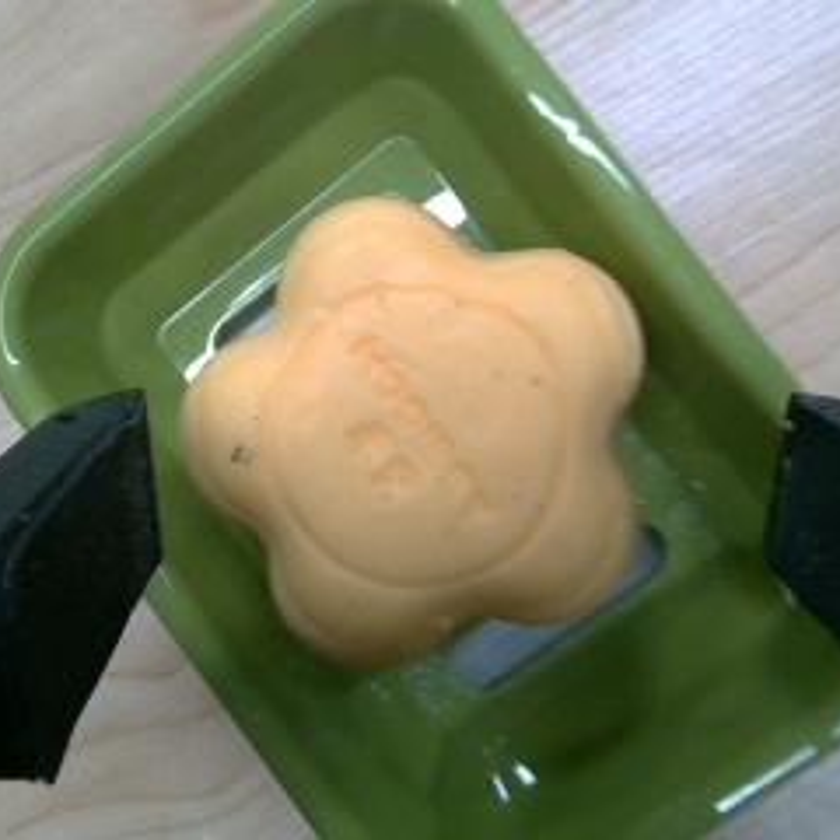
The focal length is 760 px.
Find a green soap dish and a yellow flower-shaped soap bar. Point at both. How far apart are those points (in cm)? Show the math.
Green soap dish: pixel (365, 96), depth ≈ 12.5 cm
Yellow flower-shaped soap bar: pixel (397, 421), depth ≈ 9.5 cm
Difference across the image ≈ 5.4 cm
Depth difference = 12.5 − 9.5 = 3.0 cm
Total distance = √(difference across the image² + depth difference²) = √(5.4² + 3.0²) = 6.2 cm
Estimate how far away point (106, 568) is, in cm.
8.2
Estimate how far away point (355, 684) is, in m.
0.129
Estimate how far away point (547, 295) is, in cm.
9.6
